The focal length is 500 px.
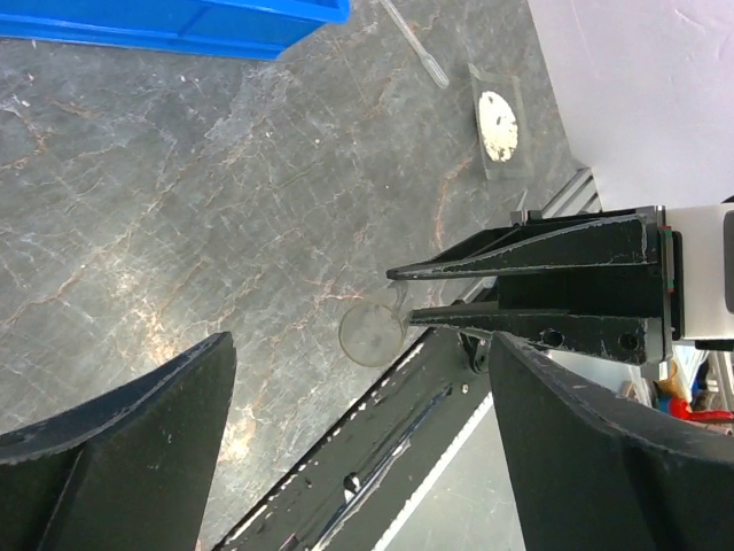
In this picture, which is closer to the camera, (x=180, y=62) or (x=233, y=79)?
(x=180, y=62)

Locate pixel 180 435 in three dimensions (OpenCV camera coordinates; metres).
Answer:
(-0.039, 0.033, 0.102)

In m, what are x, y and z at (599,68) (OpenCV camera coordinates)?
(0.315, -0.281, 0.669)

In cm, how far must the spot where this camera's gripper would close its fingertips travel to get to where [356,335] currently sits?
28.3

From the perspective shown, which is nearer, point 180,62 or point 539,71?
point 180,62

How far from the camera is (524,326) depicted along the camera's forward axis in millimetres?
239

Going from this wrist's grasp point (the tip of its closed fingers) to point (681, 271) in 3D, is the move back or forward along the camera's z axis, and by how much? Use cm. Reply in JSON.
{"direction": "forward", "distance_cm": 6.7}

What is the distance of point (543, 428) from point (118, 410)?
8.1cm

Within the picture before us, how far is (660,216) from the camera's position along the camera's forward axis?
216 millimetres

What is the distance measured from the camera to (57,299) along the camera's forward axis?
0.926ft

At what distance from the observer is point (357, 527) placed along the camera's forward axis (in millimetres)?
423

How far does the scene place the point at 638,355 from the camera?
0.702 ft

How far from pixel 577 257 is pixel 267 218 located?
0.760 feet

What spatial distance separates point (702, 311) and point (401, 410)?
11.76 inches

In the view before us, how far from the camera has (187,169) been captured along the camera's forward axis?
33.6cm

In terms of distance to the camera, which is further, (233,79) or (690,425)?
(233,79)

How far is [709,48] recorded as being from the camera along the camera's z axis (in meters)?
0.58

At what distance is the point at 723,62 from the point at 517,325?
562mm

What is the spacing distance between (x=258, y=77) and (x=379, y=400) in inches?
11.34

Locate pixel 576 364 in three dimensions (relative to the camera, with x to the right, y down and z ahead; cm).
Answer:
(29.6, 12.6, 69.9)

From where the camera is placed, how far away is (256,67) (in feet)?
1.23

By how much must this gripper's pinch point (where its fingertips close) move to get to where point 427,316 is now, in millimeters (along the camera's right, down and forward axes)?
(32, 1, 101)

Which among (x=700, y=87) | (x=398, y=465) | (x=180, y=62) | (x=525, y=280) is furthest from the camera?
(x=700, y=87)

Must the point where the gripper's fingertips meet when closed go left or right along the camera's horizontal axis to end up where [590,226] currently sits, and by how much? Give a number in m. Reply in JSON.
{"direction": "right", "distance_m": 0.103}

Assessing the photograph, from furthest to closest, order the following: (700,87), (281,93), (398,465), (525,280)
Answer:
1. (700,87)
2. (398,465)
3. (281,93)
4. (525,280)

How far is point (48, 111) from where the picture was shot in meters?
0.28

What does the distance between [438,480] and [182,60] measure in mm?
435
